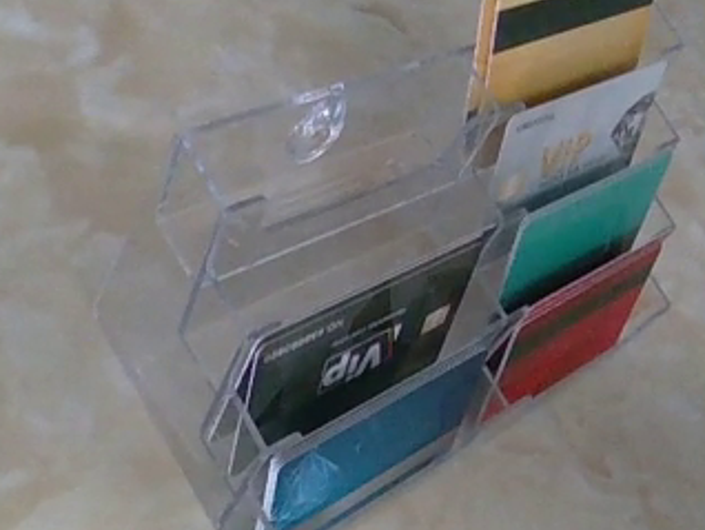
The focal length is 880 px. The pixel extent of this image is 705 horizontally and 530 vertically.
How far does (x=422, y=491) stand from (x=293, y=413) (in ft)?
0.252

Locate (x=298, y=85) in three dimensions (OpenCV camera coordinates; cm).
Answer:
(-2.4, -7.5, 37.0)

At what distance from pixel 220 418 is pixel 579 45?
16.8cm

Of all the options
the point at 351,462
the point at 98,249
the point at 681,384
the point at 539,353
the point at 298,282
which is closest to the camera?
the point at 298,282

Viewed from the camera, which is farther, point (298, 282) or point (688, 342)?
point (688, 342)

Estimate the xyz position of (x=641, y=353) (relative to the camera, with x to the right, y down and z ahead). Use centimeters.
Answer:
(12.0, 3.8, 38.4)

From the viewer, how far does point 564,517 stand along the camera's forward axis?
32.4 cm

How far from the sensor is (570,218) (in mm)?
300

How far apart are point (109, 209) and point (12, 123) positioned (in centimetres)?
4.7

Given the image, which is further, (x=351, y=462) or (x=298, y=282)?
(x=351, y=462)

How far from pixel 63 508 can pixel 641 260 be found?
0.221 metres

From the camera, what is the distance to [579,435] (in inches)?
13.64

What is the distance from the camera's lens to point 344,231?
24.2 cm

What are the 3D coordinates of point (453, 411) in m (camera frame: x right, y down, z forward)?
(0.031, 0.047, 0.284)

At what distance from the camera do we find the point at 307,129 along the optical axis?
0.767 feet

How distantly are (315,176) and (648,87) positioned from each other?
142 mm

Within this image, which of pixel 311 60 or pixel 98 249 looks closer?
pixel 98 249

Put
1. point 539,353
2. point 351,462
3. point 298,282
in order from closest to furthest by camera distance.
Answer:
1. point 298,282
2. point 351,462
3. point 539,353

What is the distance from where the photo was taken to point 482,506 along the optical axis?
1.017ft

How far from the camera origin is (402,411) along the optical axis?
0.851 ft

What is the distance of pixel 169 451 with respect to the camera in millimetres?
267

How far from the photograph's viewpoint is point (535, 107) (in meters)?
0.274

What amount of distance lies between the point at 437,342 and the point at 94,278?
115 millimetres
